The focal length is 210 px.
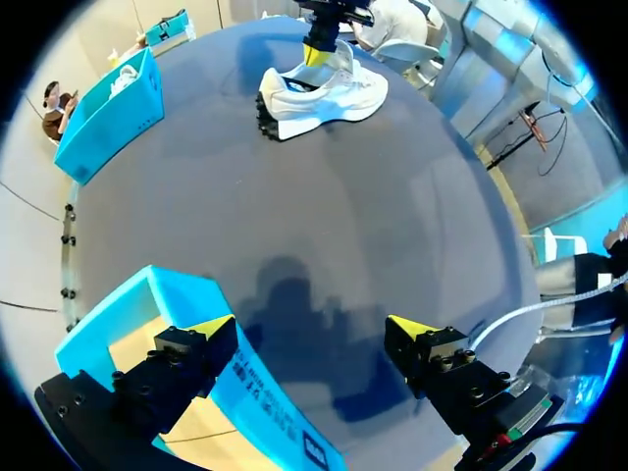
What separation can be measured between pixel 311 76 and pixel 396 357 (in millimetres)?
417

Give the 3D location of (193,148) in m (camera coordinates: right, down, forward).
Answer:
(-0.220, -0.170, 0.313)

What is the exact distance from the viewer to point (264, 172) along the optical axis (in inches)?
12.16

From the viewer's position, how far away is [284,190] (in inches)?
11.94

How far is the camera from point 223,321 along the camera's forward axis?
0.295 ft

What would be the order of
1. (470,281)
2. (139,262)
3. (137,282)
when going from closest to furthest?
(137,282) → (139,262) → (470,281)

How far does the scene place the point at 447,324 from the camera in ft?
0.894

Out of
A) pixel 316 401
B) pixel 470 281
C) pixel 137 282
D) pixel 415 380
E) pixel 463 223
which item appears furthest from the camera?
pixel 463 223

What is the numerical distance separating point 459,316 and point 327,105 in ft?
1.391

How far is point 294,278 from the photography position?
0.273 metres

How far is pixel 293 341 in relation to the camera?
9.90 inches

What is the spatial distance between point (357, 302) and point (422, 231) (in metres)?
0.160

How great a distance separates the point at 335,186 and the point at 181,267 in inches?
10.39

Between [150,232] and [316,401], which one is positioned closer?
[316,401]

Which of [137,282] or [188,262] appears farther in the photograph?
[188,262]

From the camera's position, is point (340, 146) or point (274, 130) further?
point (340, 146)

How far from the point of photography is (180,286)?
6.17 inches

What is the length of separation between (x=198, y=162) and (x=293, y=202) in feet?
0.622

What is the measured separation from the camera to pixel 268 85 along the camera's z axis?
235 mm

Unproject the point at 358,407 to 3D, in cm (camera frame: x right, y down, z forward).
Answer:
(6.9, 25.1, 23.0)

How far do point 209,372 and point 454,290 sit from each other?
364mm

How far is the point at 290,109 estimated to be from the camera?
0.271 metres

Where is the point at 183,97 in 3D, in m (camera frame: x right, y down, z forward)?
(-0.320, -0.356, 0.351)
